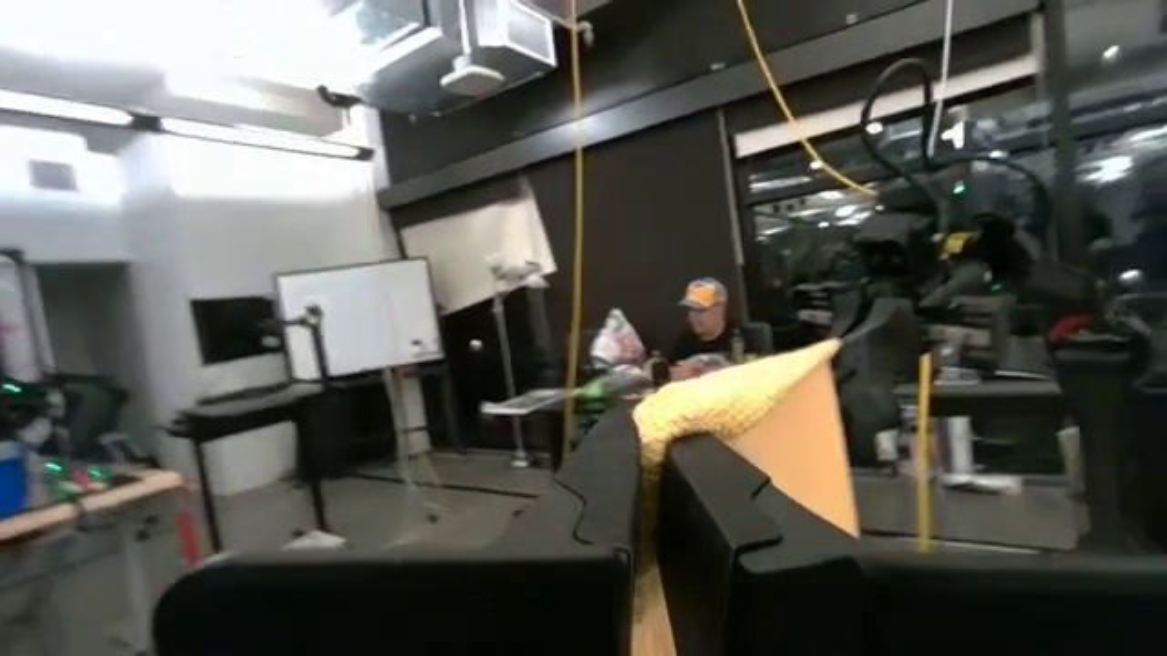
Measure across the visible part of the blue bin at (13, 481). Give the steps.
True size ≈ 29.0 cm
Edges: (13, 441), (13, 514)
Size in the image = 514 − 441 = 73 px
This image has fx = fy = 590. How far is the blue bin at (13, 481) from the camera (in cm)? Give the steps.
Distance from the camera = focal length × true size / size in the image = 590 × 29.0 / 73 = 234.4 cm
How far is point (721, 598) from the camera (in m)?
0.066
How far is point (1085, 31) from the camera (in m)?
2.613
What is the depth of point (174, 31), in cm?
296.0
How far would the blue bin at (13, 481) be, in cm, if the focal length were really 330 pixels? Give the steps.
Distance from the camera = focal length × true size / size in the image = 330 × 29.0 / 73 = 131.1 cm
